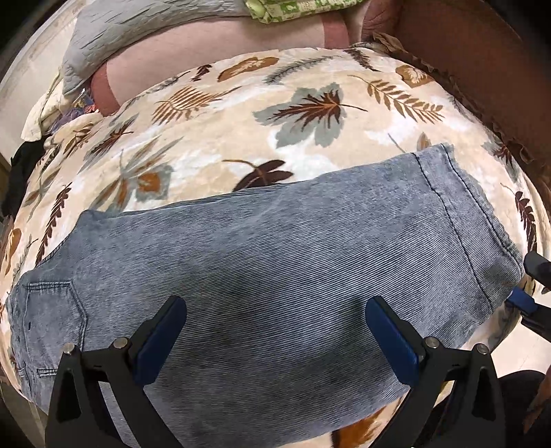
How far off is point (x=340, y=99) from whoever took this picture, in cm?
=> Approx. 25.0 centimetres.
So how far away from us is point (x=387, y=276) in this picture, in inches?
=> Approx. 5.0 inches.
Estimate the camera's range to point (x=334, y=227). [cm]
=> Approx. 14.5 centimetres.
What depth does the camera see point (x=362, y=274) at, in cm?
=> Approx. 13.0 centimetres.
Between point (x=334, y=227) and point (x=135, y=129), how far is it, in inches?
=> Approx. 14.8 inches.
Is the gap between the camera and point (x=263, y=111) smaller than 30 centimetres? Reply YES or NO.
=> YES.
